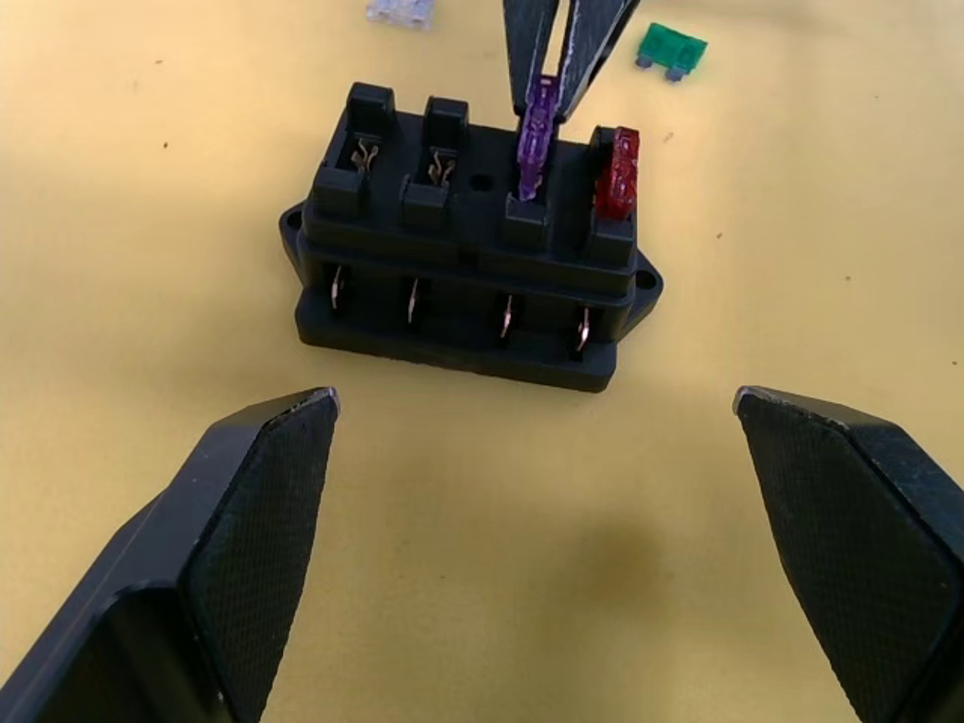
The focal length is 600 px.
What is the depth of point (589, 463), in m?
0.119
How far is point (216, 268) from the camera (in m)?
0.139
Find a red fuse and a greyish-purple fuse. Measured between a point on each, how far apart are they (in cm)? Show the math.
Red fuse: pixel (618, 173), depth ≈ 11.1 cm
Greyish-purple fuse: pixel (536, 139), depth ≈ 11.0 cm
Gap across the image ≈ 1.6 cm
Depth gap = 11.1 - 11.0 = 0.1 cm
Distance = √(gap across the image² + depth gap²) = √(1.6² + 0.1²) = 1.6 cm
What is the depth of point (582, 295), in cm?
11.4
